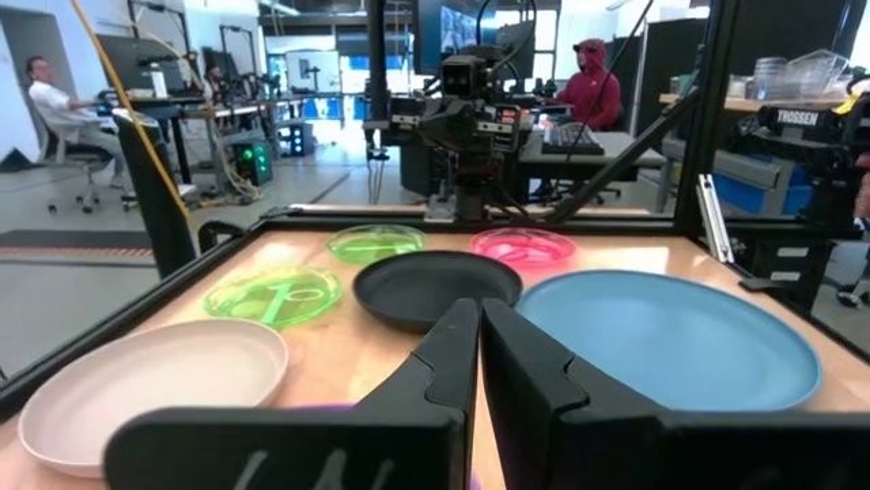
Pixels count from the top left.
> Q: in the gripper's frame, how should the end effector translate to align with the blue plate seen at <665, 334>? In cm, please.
right 21.8 cm, then down 17.6 cm
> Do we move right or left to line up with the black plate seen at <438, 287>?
left
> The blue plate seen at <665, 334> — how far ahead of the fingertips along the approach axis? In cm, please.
29.1 cm
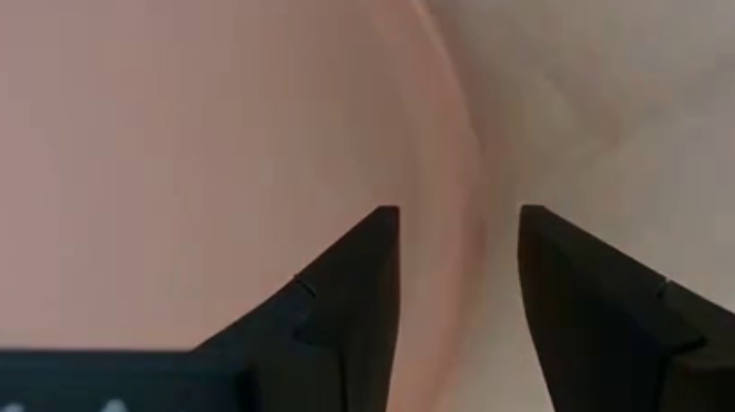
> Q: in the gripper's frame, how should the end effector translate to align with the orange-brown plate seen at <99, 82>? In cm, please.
left 7.5 cm, then up 2.5 cm
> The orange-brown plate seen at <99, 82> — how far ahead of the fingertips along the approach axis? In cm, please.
2.2 cm
